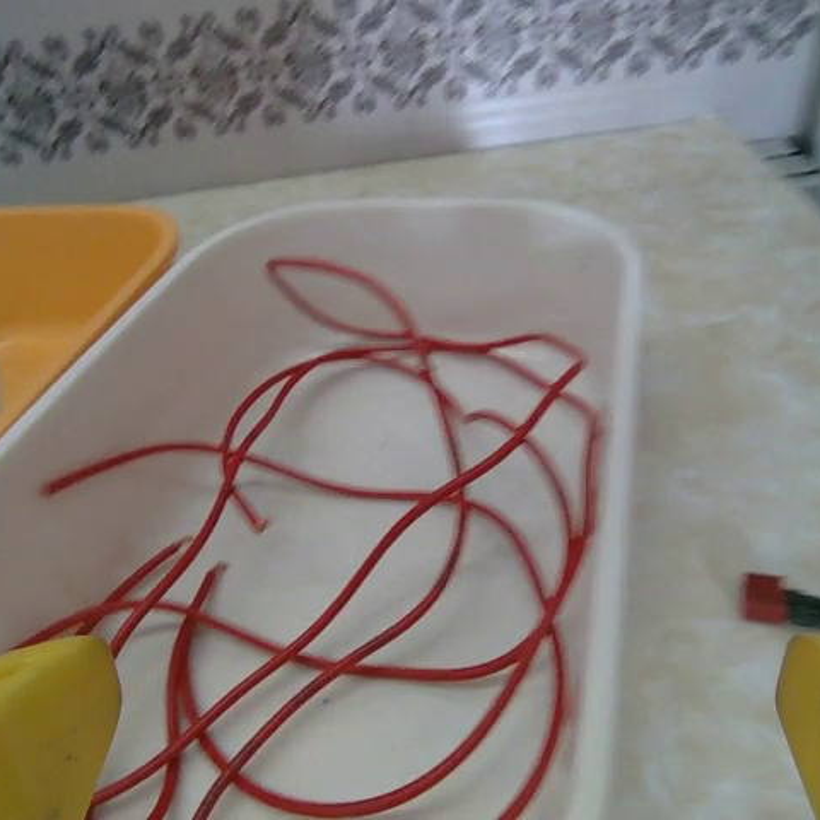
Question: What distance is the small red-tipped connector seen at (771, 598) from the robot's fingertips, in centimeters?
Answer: 12.8 cm

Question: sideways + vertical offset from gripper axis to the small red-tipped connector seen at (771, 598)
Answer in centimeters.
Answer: right: 8.9 cm, down: 5.3 cm

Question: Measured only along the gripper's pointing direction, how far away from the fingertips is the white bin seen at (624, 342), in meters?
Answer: 0.101 m

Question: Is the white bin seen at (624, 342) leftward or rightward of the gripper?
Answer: right

